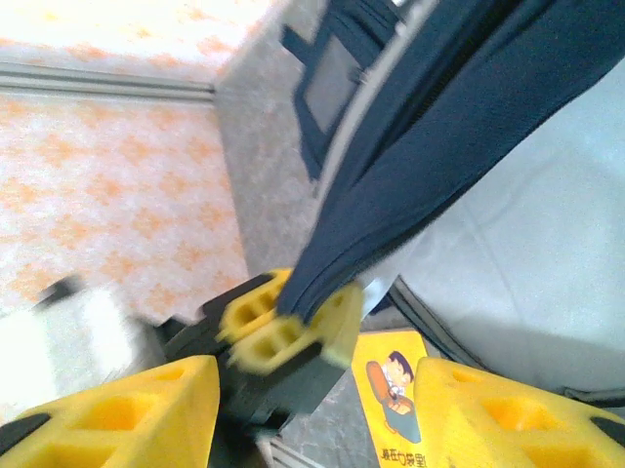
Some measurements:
Advance the TCP 100 mm along its approach direction: would it remain short of the yellow book seen at (395, 405)? True or false?
=> true
How far left or right of the fingertips is the yellow book seen at (395, 405)?
=> Seen from the wrist camera, the yellow book seen at (395, 405) is offset from the fingertips by 93 mm right.
